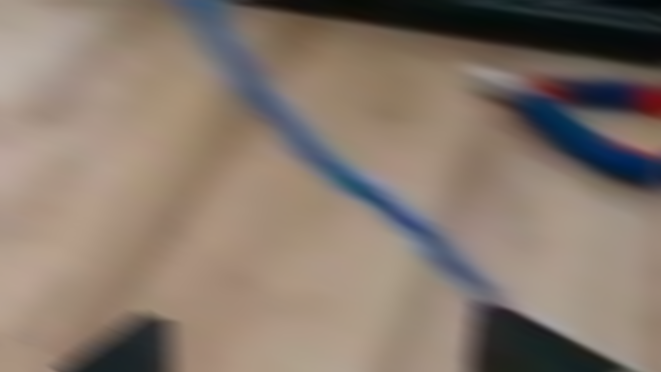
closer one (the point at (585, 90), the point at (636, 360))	The point at (636, 360).
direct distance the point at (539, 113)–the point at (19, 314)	237mm.
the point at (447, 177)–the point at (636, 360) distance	110mm.
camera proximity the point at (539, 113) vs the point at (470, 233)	The point at (470, 233).
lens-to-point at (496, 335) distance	99mm.
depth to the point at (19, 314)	279mm.
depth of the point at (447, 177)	353mm.
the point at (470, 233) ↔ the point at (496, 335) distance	227mm.
